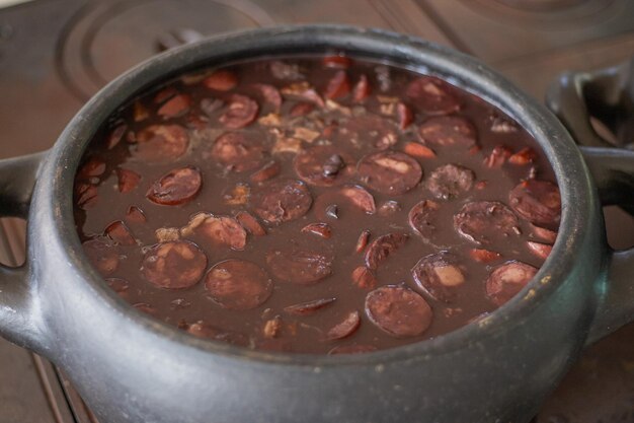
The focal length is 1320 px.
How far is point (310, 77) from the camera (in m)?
0.80
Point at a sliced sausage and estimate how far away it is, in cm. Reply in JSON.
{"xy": [398, 310], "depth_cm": 65.7}
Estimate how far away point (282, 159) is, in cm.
74.5
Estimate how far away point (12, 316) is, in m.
0.67
